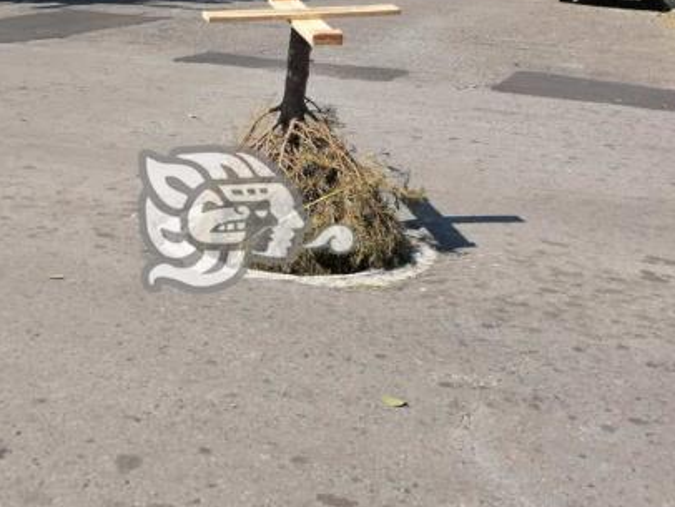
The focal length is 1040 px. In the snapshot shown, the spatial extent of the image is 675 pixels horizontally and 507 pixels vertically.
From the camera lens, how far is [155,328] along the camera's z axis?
12.0 feet

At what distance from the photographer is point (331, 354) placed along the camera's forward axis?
3.56m

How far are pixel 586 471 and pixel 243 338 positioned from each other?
1.25 meters

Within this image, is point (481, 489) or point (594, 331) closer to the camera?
point (481, 489)

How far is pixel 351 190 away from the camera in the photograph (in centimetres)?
430

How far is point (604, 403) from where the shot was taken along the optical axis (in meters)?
3.40

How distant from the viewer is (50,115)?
720 cm

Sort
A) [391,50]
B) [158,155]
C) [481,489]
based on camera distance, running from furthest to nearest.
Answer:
[391,50], [158,155], [481,489]

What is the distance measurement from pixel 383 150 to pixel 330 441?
4161mm

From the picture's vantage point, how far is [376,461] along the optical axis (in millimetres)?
2905

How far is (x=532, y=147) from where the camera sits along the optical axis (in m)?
7.42

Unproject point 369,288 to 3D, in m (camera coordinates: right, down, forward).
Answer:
(0.13, 0.14, 4.25)

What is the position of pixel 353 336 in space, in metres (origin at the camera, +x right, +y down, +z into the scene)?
(0.05, 0.30, 3.73)

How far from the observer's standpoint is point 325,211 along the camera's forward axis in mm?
4306

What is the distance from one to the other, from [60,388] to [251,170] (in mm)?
1536

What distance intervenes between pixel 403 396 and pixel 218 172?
1.56 metres

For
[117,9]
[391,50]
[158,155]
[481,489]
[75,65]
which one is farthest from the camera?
[117,9]

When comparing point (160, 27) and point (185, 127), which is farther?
point (160, 27)

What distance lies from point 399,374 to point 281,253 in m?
1.05

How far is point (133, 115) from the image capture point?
24.2 ft

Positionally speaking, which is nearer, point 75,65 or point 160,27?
point 75,65

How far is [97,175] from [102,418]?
2910mm

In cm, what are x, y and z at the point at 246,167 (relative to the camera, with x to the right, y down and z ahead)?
(-39, -37, 440)
